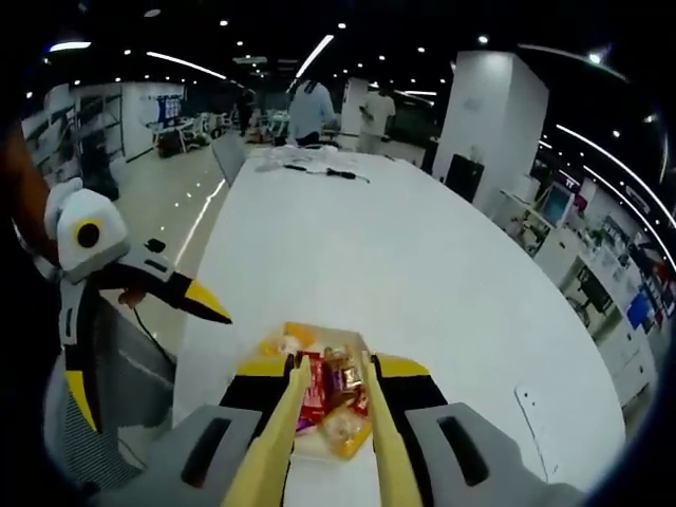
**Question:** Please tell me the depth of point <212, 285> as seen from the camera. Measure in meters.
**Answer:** approx. 0.399 m

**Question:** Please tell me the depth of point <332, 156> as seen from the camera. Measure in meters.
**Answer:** approx. 1.253 m

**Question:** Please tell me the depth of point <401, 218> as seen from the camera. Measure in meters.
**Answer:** approx. 0.743 m

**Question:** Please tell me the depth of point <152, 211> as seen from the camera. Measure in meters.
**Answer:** approx. 2.164 m

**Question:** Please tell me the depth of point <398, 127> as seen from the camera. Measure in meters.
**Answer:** approx. 4.619 m

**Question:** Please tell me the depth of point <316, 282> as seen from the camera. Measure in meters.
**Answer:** approx. 0.451 m

